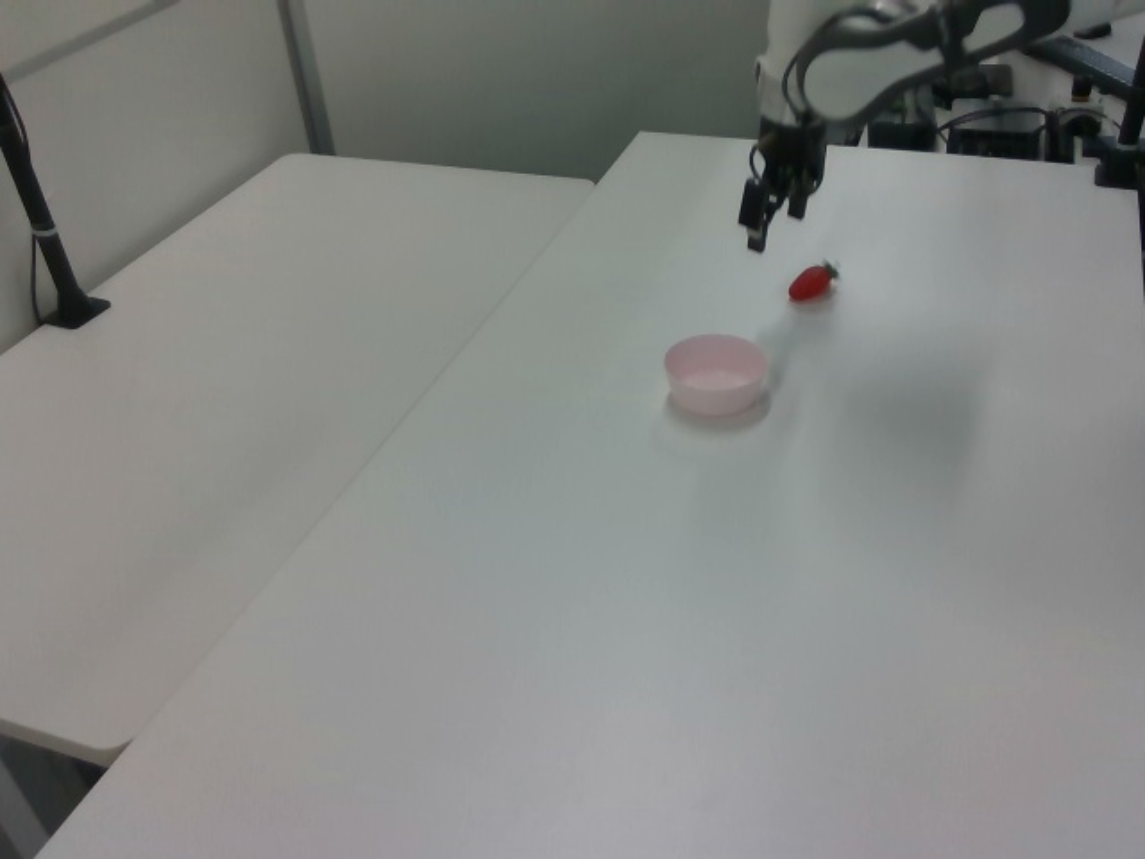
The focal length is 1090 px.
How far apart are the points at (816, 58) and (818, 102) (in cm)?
4.2
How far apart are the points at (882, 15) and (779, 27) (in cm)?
11.9
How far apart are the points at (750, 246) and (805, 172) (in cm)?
10.6
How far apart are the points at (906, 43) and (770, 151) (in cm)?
25.8
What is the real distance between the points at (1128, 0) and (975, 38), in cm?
12.2
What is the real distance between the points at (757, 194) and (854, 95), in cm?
21.8
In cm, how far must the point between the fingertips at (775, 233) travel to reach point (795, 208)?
4.6
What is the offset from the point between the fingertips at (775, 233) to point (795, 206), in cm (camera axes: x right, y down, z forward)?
2.7, -3.6, 1.4
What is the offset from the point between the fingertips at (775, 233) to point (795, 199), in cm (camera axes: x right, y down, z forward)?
2.6, -4.4, 0.8
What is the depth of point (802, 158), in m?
1.234
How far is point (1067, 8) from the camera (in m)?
0.929
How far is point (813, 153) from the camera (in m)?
1.235
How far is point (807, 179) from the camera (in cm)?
130.6
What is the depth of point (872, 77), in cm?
102.5
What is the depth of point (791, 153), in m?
1.229
